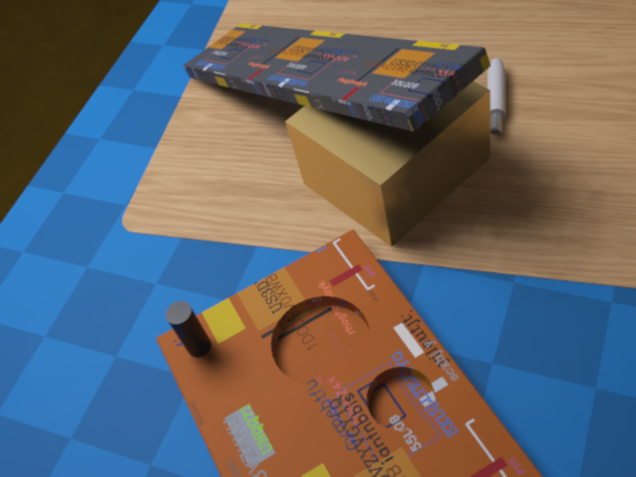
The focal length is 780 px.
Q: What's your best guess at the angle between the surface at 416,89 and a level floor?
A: About 21 deg
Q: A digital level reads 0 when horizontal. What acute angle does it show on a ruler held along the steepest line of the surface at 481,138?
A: About 90 deg
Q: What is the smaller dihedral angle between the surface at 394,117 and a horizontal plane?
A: About 90 deg
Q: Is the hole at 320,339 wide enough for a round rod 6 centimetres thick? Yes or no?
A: No
